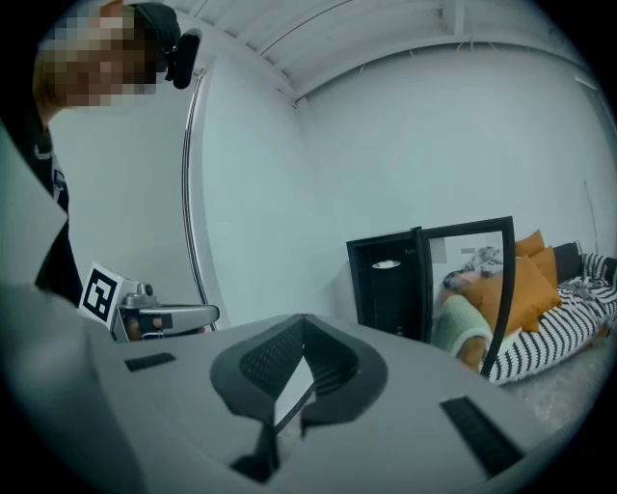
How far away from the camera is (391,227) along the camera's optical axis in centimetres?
105.5

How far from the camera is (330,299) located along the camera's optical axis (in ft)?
3.813

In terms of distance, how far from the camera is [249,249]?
0.663 metres

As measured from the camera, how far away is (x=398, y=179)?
38.51 inches

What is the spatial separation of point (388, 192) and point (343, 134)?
0.694 metres

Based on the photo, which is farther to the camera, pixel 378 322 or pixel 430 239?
pixel 378 322

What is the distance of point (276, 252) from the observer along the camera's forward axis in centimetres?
79.5

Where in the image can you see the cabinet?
[391,281]

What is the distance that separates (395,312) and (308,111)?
81.60 inches

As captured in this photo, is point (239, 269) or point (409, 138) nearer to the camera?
point (239, 269)

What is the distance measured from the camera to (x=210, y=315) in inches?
6.64

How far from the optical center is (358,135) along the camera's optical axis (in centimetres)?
108.2

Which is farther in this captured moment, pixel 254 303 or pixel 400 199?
pixel 400 199

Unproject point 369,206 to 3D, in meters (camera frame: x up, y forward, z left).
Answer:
(0.311, 1.126, -0.514)

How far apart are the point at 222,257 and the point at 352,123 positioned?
1503 mm

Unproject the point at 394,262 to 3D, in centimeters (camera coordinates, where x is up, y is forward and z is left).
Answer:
(-9.6, 69.3, -45.8)

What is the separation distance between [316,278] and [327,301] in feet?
0.779

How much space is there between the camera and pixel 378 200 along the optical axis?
1.084 meters
